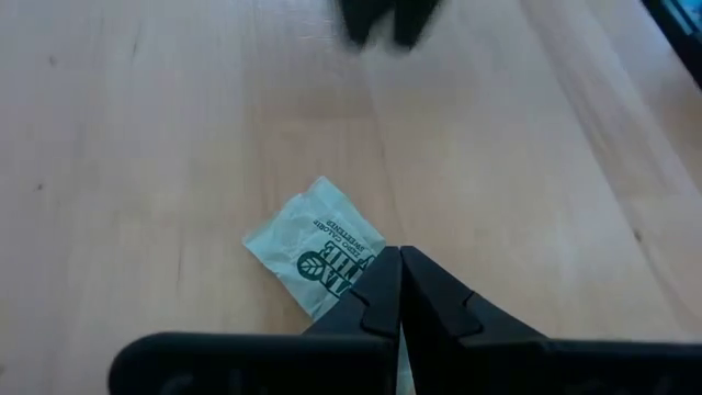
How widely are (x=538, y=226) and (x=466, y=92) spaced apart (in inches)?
2.18

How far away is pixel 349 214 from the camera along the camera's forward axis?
10.5 centimetres

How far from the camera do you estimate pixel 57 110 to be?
0.325 feet

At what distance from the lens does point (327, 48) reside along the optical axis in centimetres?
12.8

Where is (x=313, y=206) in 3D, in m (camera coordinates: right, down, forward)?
(-0.012, 0.002, 0.104)

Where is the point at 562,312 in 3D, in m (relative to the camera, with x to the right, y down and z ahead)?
(0.064, 0.034, 0.108)

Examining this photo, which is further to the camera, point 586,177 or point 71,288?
point 586,177

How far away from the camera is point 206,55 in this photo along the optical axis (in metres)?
0.116

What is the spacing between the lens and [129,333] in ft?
0.273

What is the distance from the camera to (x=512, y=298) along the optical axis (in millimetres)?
106

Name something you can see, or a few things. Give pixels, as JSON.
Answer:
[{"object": "sachet", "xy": [357, 263]}]

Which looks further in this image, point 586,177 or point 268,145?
point 586,177

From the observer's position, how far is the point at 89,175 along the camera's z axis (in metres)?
0.094

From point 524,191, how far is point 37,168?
14.5 cm

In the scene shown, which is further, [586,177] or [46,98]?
[586,177]

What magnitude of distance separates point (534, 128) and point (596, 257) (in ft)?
0.166

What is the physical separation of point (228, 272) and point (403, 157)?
64mm

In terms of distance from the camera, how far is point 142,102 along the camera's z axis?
0.105m
